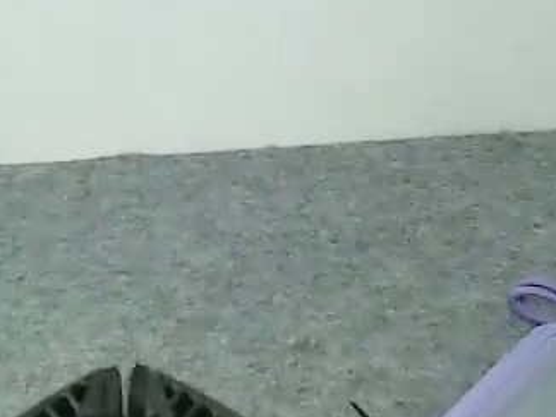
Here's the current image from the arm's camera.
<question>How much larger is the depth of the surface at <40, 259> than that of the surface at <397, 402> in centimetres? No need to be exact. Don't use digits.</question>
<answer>Seven centimetres.</answer>
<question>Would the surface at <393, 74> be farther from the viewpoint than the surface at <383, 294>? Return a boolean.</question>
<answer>True</answer>
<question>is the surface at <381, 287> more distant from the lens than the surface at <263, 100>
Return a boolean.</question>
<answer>False</answer>
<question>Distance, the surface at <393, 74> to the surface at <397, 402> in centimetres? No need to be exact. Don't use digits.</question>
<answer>Twenty-eight centimetres.</answer>
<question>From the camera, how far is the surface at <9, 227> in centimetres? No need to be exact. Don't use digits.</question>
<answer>Forty-seven centimetres.</answer>
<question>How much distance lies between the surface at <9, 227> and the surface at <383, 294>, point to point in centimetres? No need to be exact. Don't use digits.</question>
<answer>Twenty-three centimetres.</answer>
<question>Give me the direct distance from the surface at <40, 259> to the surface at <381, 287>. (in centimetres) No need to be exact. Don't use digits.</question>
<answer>Twenty centimetres.</answer>
